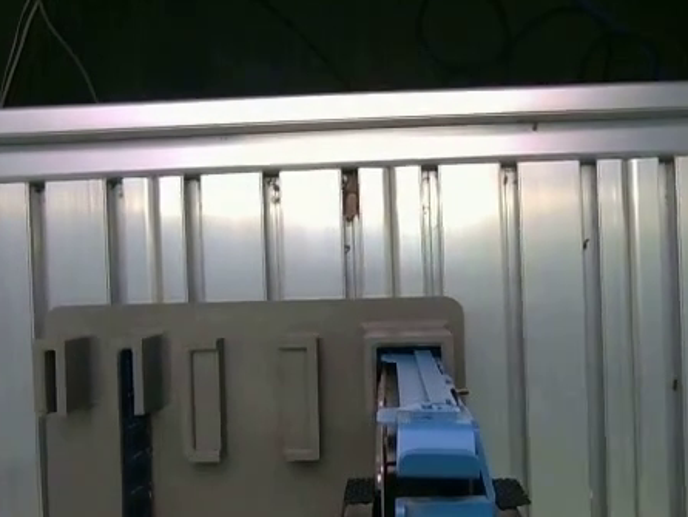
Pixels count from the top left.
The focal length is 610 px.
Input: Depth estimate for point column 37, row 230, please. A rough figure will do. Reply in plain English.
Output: Point column 37, row 230 is at a depth of 32 centimetres.
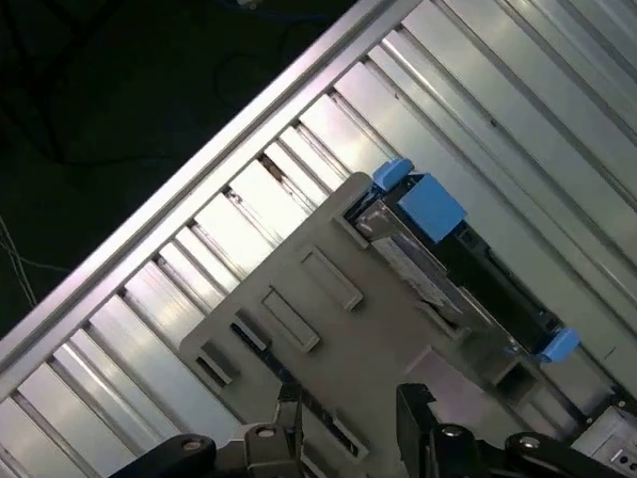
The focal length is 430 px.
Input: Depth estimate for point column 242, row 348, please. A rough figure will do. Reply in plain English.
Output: Point column 242, row 348 is at a depth of 34 centimetres.
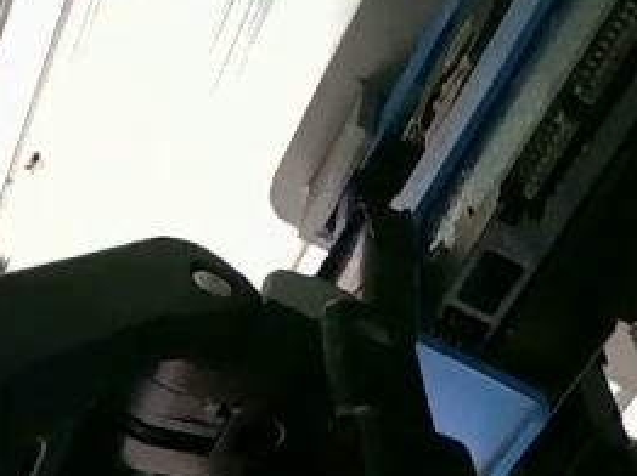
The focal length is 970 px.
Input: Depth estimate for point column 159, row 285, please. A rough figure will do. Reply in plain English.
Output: Point column 159, row 285 is at a depth of 10 centimetres.
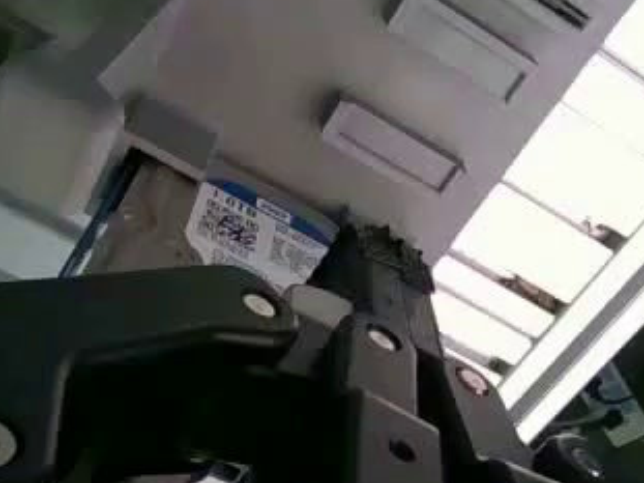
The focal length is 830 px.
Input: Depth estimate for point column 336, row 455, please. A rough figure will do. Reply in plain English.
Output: Point column 336, row 455 is at a depth of 9 centimetres.
